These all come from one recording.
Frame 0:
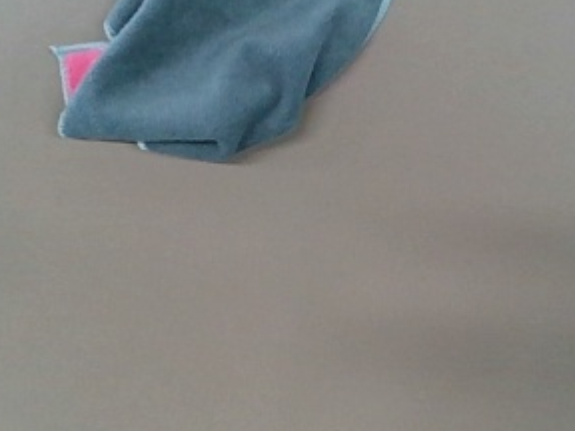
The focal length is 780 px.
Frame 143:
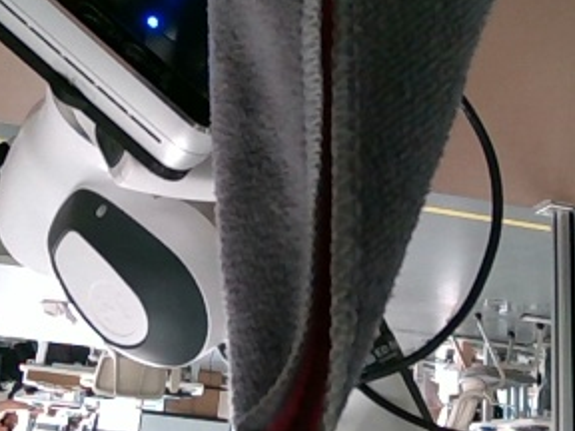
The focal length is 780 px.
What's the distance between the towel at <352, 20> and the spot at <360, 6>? 3 millimeters
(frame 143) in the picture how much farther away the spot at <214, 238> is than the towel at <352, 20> 285 millimeters
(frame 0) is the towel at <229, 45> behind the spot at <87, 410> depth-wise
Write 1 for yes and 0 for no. 0
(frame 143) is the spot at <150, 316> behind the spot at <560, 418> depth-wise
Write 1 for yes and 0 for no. 0
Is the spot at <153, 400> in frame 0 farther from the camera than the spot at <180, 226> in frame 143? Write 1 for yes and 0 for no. 1
